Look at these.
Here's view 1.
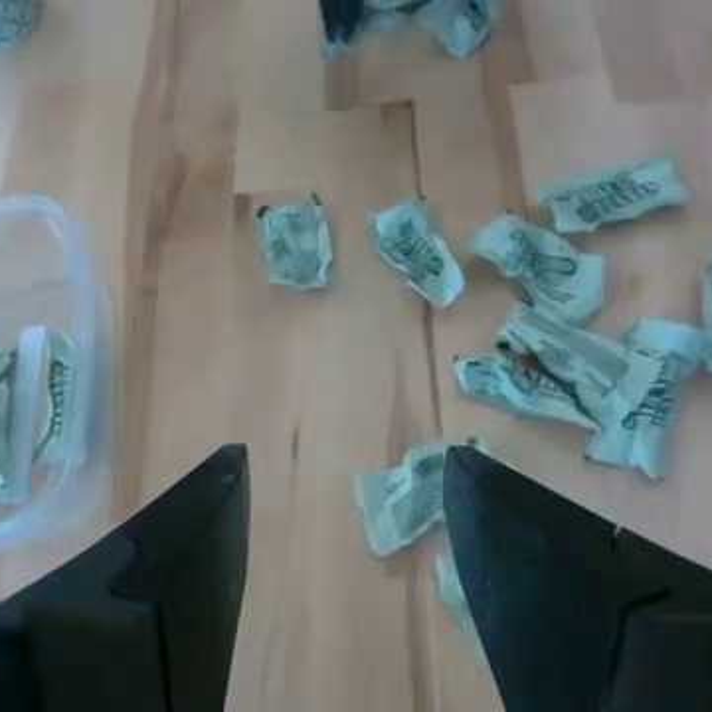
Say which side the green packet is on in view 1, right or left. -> right
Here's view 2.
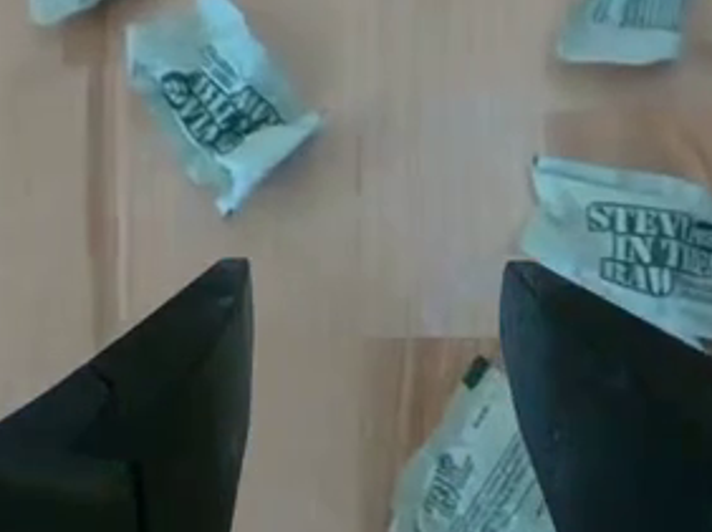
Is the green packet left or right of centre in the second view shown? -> left
